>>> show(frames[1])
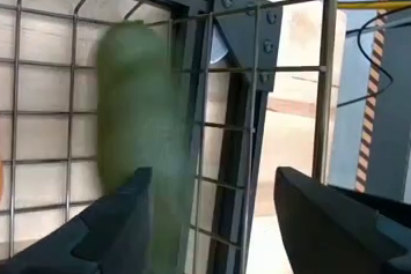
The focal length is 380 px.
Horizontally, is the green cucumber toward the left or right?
Left.
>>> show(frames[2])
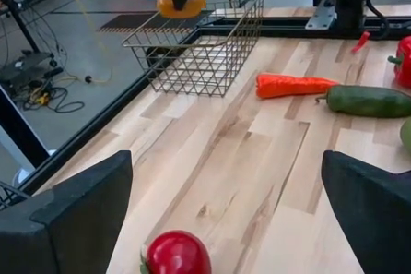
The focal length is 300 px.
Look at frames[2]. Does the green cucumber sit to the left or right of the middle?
Right.
